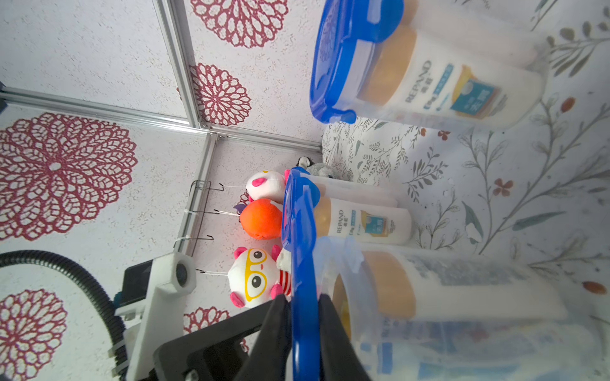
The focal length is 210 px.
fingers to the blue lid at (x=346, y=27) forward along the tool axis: 6.6 centimeters
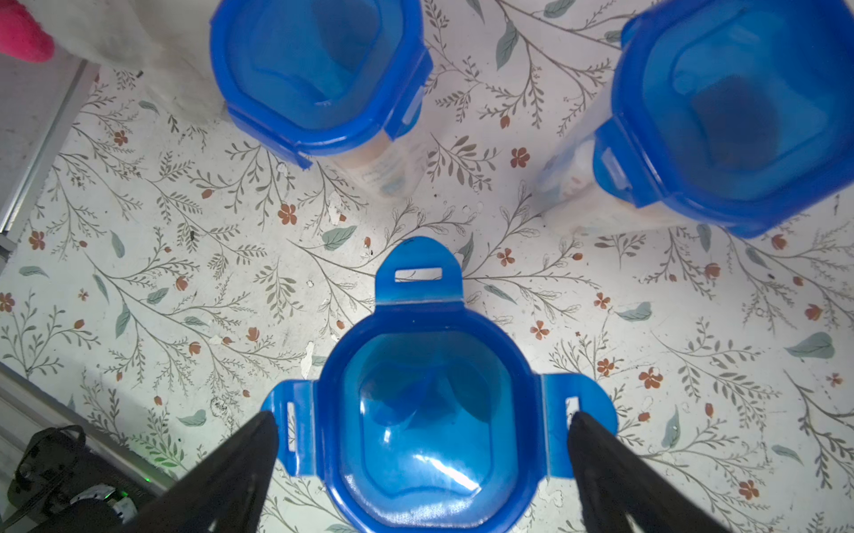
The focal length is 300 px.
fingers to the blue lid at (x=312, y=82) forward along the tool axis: 7.7 centimeters
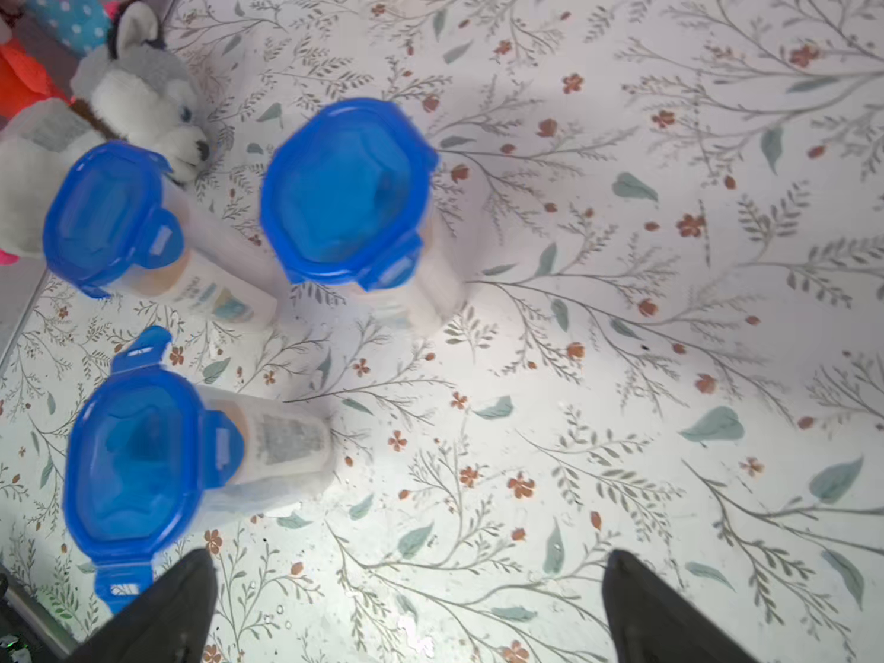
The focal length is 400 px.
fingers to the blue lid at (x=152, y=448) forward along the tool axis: 8.3 centimeters
